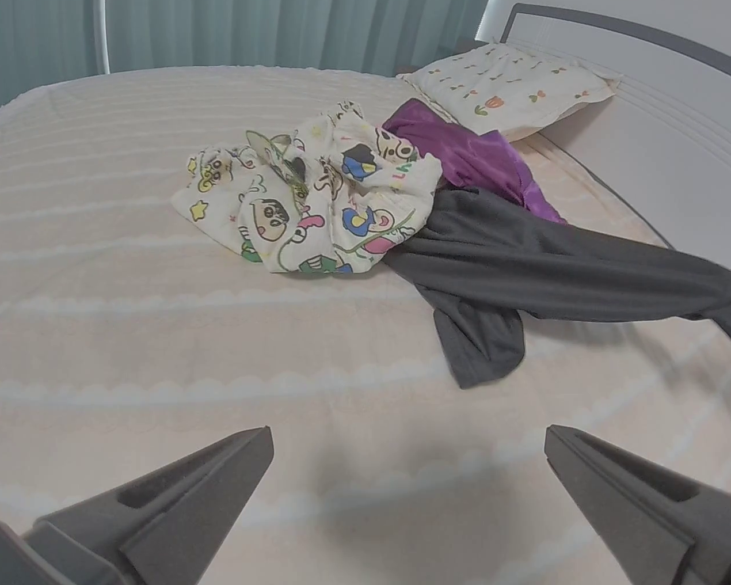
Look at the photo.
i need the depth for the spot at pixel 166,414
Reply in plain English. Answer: The camera is 170 mm from the spot at pixel 166,414.
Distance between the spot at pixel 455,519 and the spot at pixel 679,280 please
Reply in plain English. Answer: The distance is about 249 mm.
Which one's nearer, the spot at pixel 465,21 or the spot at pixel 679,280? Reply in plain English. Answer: It looks like the spot at pixel 679,280 is nearer.
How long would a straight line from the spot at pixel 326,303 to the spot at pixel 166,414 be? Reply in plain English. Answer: roughly 144 mm
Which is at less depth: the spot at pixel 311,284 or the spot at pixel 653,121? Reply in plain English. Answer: That's the spot at pixel 311,284.
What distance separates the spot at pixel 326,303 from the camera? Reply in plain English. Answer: Close to 249 mm.
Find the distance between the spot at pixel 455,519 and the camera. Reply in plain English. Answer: It's 150 mm away.
